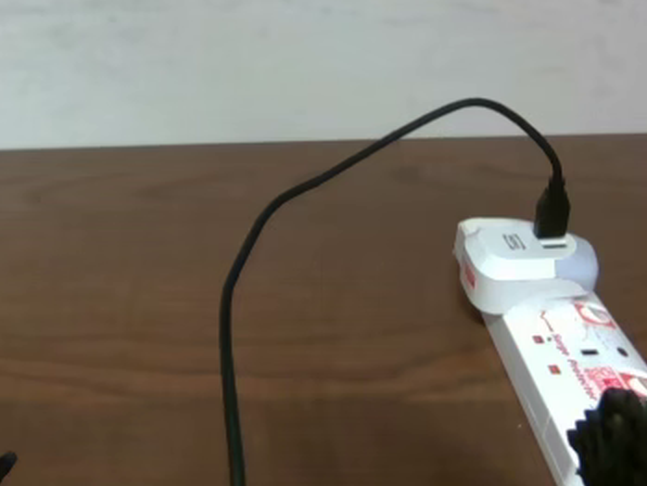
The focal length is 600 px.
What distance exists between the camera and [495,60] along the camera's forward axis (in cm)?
58.2

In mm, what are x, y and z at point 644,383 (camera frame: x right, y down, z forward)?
(153, 67, 302)

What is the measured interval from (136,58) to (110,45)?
27 mm

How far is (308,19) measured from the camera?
0.553 meters

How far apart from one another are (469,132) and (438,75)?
0.237 feet

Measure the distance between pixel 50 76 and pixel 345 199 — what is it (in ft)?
1.047

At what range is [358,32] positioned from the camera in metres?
0.561

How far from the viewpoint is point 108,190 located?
523mm

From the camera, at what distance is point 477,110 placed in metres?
0.609

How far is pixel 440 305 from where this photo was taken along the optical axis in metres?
0.389

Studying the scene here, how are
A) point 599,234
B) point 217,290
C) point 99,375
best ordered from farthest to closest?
point 599,234 > point 217,290 > point 99,375

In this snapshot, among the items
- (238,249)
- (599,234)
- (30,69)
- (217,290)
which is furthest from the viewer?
(30,69)

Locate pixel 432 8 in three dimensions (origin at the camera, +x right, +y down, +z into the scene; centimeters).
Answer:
(9.8, -21.3, 55.3)

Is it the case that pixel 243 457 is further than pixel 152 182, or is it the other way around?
pixel 152 182

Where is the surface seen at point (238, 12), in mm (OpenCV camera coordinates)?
(-79, -213, 546)

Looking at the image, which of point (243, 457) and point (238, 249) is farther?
point (238, 249)

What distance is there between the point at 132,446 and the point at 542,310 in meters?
0.228

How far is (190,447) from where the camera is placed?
0.956 feet

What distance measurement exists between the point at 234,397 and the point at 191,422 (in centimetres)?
2.6

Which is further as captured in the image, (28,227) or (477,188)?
(477,188)

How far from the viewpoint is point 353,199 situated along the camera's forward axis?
1.654 ft

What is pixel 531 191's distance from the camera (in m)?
0.518

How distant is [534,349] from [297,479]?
139 millimetres
